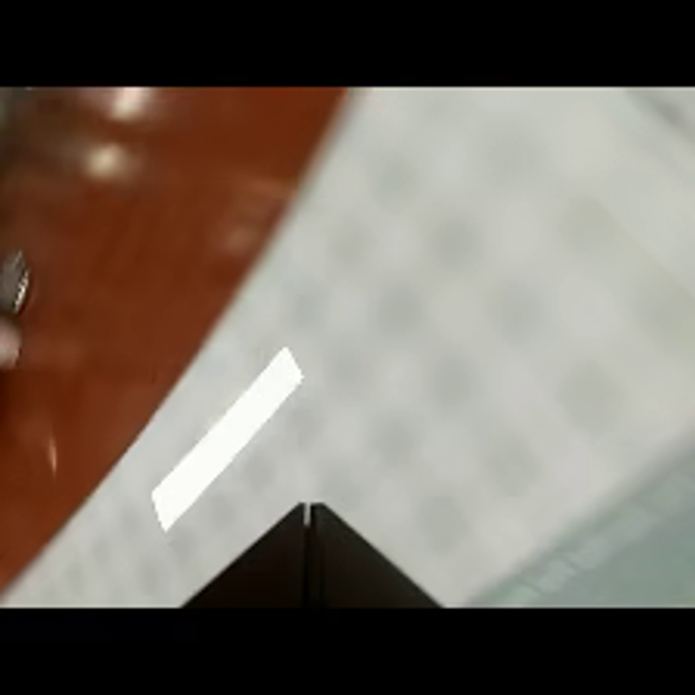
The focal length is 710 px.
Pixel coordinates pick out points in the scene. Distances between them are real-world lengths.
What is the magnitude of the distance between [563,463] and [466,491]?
3.25 inches

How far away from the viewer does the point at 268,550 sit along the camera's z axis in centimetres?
15.8

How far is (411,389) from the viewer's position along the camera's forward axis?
1.989 feet

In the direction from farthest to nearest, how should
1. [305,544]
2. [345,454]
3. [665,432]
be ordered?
[345,454], [665,432], [305,544]

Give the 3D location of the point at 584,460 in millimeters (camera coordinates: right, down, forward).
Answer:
(201, 53, 507)

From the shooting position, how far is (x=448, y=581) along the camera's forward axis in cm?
57.6

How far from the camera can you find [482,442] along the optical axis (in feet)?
1.839

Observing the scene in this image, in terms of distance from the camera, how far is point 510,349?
0.545 meters

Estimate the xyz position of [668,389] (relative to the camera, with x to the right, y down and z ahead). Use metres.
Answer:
(0.243, 0.002, 0.472)

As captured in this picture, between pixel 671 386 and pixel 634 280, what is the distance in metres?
0.075

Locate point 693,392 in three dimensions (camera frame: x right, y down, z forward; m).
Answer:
(0.254, 0.004, 0.463)

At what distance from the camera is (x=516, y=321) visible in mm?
541

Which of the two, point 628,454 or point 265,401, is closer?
point 628,454

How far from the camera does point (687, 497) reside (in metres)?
0.462

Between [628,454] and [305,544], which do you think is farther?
[628,454]

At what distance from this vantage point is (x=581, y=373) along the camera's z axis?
1.671 feet

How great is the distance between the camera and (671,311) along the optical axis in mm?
469

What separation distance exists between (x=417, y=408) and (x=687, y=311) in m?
0.217

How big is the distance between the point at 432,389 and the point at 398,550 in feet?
0.467

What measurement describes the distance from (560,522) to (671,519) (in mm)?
74

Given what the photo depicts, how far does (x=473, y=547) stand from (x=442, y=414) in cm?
10.9

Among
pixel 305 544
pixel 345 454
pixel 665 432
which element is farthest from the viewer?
pixel 345 454

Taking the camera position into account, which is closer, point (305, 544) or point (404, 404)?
point (305, 544)
